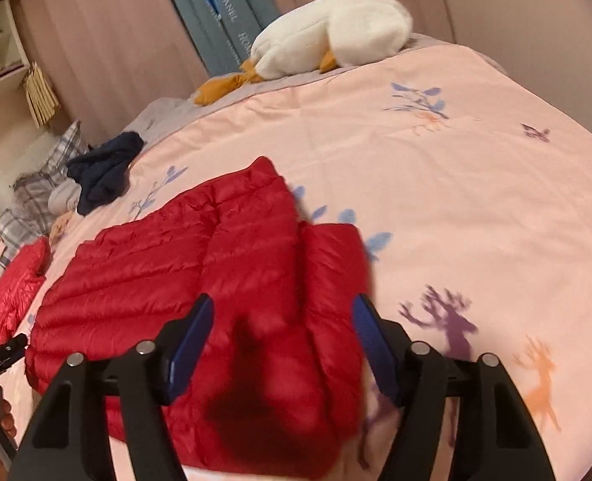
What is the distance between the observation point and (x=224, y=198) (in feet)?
0.797

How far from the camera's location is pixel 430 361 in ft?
0.220

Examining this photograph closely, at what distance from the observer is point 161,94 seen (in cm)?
112.5

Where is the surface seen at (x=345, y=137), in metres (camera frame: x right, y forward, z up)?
(0.076, 0.366, 0.155)

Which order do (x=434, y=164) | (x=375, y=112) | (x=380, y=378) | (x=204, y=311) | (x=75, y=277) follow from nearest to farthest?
(x=380, y=378), (x=204, y=311), (x=75, y=277), (x=434, y=164), (x=375, y=112)

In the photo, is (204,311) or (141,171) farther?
(141,171)

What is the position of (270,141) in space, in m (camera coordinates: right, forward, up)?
(-0.046, 0.462, 0.187)

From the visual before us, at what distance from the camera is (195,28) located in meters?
0.864

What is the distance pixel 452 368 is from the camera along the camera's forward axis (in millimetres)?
68

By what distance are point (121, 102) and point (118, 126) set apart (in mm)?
164

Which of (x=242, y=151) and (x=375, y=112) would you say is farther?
(x=242, y=151)

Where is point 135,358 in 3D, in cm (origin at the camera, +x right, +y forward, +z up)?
(-4.9, 6.3, -3.8)

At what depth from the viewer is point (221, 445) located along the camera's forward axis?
3.54 inches

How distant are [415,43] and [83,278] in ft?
2.779

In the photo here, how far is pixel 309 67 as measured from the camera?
593 millimetres

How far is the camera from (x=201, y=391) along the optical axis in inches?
4.52

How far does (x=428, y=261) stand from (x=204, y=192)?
0.731 ft

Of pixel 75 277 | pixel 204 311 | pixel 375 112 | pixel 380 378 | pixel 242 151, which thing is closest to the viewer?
pixel 380 378

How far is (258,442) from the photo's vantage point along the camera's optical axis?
89 mm

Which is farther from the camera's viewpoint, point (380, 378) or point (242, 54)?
point (242, 54)

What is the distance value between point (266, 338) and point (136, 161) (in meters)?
0.730

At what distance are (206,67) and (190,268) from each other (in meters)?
1.301
